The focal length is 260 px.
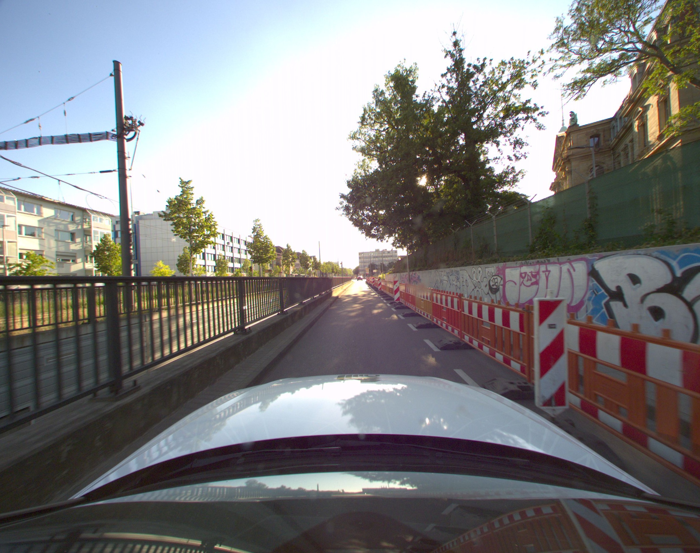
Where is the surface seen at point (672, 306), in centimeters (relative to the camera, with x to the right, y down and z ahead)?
(479, 47, 396)

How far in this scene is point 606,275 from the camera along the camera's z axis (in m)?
4.98

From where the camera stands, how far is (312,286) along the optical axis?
12.0m

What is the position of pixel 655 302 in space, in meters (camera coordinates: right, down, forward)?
(4.83, 0.43, 4.20)

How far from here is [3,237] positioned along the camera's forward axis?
29858 mm

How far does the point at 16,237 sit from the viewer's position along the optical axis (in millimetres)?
30912

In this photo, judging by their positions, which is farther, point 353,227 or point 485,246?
point 353,227

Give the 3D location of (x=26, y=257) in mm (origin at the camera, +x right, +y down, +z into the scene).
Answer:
(-41306, -2148, 32965)

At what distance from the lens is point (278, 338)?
5.85 meters

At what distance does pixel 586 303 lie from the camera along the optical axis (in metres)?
5.47

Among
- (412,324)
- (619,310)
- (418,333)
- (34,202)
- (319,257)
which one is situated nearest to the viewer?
(619,310)

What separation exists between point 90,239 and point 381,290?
45.4m

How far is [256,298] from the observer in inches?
215

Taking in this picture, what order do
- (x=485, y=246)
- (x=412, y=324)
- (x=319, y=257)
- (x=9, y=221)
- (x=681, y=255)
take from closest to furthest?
(x=681, y=255) < (x=412, y=324) < (x=485, y=246) < (x=9, y=221) < (x=319, y=257)

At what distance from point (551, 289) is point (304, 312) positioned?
7.17m

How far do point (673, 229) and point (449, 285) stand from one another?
8.79m

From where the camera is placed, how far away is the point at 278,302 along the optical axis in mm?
6844

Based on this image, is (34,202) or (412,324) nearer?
(412,324)

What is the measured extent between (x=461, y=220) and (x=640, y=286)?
1773 centimetres

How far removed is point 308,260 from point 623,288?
41.5m

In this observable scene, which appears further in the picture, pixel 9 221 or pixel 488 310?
pixel 9 221

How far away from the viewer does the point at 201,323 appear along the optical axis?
3.57 metres

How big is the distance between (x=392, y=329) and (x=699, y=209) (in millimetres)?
6493
